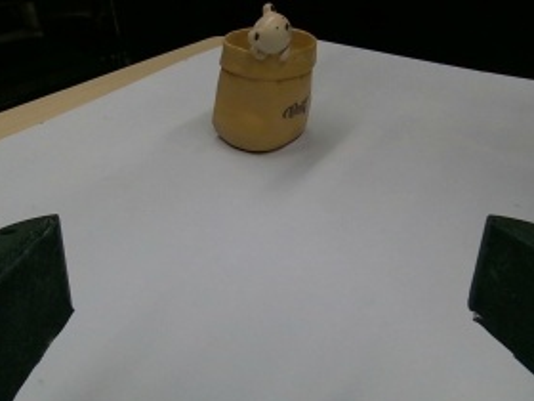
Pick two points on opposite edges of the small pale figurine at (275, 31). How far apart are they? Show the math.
Physical size: about 2.7 cm
Endpoints: (250, 31), (290, 31)
Size in the image = 290 - 250 = 40 px
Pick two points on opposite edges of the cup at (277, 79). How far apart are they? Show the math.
Physical size: about 7.1 cm
Endpoints: (220, 72), (311, 84)
Size in the image = sqrt((311 - 220)^2 + (84 - 72)^2) = 92 px
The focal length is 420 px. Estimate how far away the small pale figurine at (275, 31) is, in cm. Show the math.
Depth = focal length * physical size / size in the image = 420 * 2.7 / 40 = 28.4 cm
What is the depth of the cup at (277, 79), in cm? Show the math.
Depth = focal length * physical size / size in the image = 420 * 7.1 / 92 = 32.4 cm
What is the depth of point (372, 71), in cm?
49.4
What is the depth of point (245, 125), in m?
0.323
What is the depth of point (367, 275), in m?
0.235
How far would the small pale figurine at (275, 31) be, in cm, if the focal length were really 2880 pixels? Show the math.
Depth = focal length * physical size / size in the image = 2880 * 2.7 / 40 = 194.4 cm
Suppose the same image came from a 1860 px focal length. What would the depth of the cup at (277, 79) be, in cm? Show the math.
Depth = focal length * physical size / size in the image = 1860 * 7.1 / 92 = 143.5 cm
